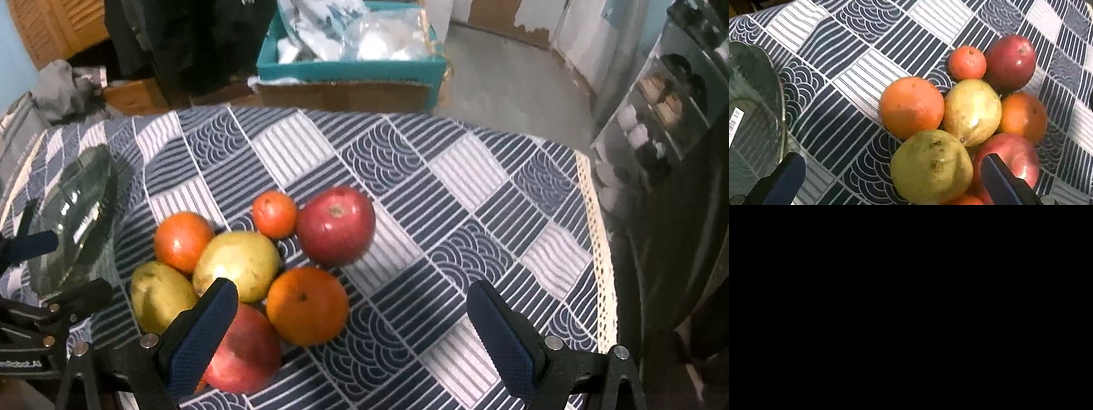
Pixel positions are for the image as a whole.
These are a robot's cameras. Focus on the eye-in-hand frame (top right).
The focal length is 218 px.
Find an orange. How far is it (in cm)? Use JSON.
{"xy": [911, 107], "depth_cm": 18.9}
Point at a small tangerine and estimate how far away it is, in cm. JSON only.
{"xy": [967, 62], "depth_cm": 23.3}
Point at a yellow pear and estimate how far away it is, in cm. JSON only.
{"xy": [972, 112], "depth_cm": 18.6}
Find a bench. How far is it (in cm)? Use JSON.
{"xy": [922, 23], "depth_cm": 28.8}
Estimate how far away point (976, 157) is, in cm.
19.0
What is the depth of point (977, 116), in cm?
18.4
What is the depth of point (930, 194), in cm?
14.9
